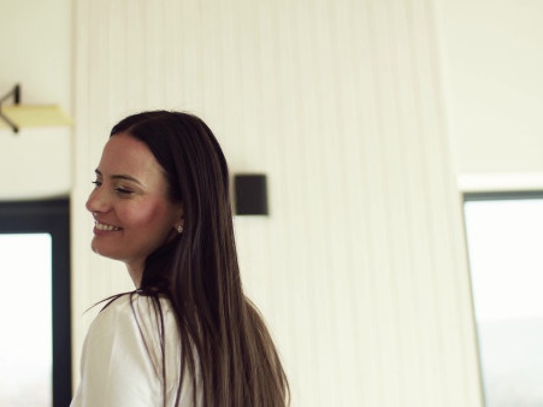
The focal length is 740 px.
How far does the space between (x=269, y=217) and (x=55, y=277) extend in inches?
32.6

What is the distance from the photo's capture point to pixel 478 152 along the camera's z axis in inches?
110

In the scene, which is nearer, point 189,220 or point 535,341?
point 189,220

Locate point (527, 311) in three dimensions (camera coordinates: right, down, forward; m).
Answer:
(1.00, 0.42, 2.91)

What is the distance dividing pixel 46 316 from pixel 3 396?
33 centimetres

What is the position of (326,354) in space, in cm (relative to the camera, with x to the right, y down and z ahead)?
(19, 52, 257)

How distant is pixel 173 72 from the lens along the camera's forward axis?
2.71 metres

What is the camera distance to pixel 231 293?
1.06 meters

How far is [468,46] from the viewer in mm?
2839

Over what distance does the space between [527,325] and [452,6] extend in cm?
127

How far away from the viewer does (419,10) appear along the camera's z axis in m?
2.79

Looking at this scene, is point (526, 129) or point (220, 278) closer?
point (220, 278)

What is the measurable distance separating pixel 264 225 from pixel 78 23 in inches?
40.1

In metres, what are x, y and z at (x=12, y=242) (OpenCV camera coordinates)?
(-0.98, 0.15, 2.78)

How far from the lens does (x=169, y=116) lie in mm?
1171

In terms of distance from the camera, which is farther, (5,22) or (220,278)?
(5,22)

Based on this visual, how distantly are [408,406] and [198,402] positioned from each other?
1713 millimetres

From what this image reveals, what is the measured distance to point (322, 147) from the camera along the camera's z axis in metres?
2.69

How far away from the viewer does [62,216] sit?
2779mm

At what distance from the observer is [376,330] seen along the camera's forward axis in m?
2.58

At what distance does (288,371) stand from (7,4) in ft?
5.55
